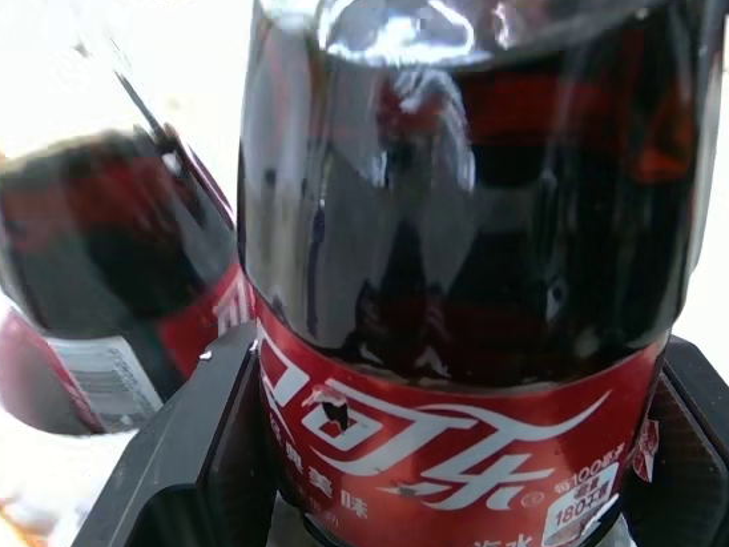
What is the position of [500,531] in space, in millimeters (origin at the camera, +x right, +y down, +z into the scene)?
(16, 30, 59)

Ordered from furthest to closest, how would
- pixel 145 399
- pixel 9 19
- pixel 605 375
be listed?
pixel 145 399
pixel 9 19
pixel 605 375

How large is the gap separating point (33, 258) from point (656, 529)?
4.22 inches

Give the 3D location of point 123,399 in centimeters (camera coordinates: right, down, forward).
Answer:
(-4.7, 2.5, 10.4)

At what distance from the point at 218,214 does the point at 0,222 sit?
3.7 cm

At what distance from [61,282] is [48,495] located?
0.036m

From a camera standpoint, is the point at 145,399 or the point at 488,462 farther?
the point at 145,399

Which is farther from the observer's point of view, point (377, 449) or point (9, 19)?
point (9, 19)

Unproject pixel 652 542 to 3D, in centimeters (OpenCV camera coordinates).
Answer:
(3.9, 3.6, 6.8)

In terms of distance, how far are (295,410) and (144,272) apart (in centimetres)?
5.1

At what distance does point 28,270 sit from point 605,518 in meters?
0.102

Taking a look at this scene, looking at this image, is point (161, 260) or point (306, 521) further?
point (161, 260)

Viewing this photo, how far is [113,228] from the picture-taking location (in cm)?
9.4

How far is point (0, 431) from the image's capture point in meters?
0.098

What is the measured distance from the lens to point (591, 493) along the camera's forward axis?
0.062 meters

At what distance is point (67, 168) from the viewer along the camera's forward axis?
3.58 inches

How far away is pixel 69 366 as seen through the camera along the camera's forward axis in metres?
0.102

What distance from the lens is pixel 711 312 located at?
4.51 inches

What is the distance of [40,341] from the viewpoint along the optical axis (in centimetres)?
10.4

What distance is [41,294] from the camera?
9.7 centimetres

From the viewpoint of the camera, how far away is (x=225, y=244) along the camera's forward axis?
0.110 metres

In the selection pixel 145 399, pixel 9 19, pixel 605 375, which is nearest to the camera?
pixel 605 375

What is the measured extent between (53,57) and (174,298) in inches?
1.78
